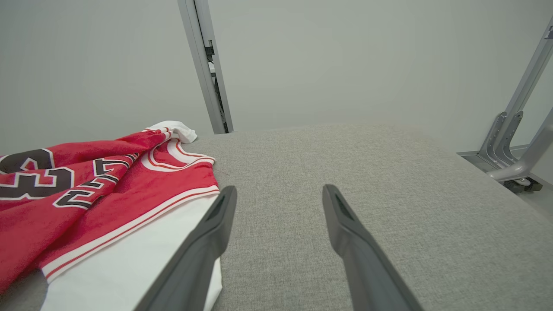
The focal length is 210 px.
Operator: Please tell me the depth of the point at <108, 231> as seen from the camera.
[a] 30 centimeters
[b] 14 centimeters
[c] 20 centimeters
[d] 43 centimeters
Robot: c
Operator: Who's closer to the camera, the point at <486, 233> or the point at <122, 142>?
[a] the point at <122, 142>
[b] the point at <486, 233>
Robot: b
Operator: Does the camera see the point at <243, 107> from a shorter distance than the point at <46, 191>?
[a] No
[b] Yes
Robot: a
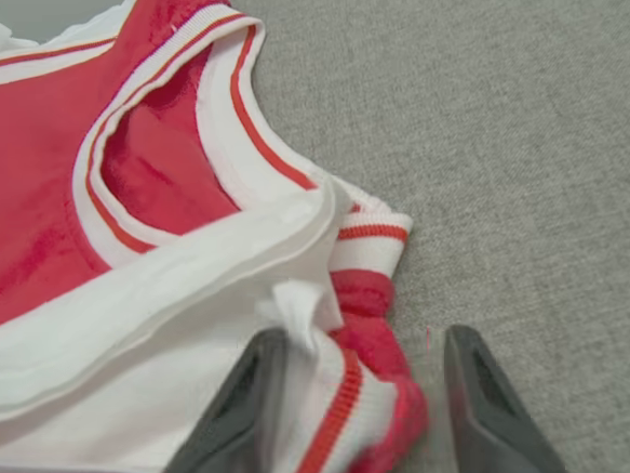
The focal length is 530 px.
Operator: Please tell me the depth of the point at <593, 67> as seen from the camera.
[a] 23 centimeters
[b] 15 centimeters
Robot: b
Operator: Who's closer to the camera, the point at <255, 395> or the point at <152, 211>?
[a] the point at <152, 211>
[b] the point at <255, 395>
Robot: b
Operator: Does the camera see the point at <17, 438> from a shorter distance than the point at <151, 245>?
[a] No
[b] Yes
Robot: b
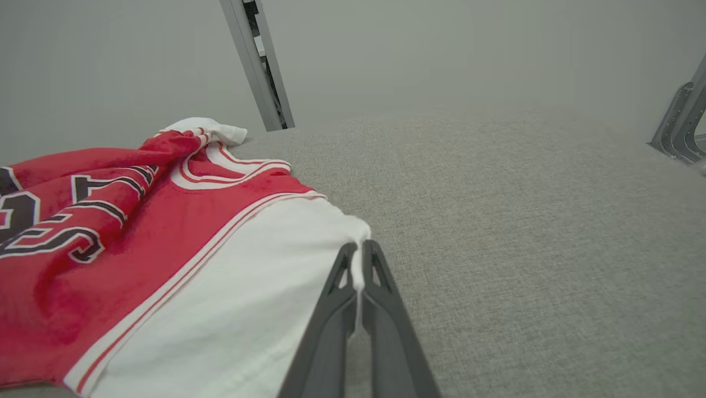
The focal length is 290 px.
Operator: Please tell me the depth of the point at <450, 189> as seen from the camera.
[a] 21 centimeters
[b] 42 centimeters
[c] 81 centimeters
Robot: a
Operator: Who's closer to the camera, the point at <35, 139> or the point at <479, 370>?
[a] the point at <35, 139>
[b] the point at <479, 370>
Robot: b
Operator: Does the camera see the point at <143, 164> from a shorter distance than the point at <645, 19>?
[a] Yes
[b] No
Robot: a
